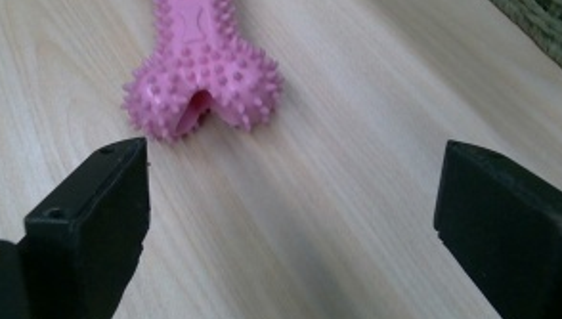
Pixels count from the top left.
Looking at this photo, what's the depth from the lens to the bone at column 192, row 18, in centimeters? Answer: 14.8
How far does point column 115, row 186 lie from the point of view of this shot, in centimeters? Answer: 7.6
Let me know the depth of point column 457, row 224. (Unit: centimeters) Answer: 9.1
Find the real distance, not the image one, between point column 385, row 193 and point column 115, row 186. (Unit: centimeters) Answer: 10.8
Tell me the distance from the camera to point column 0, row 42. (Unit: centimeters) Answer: 18.1
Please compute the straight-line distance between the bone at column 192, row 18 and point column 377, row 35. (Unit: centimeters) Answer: 7.9
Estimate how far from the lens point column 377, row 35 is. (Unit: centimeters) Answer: 17.7
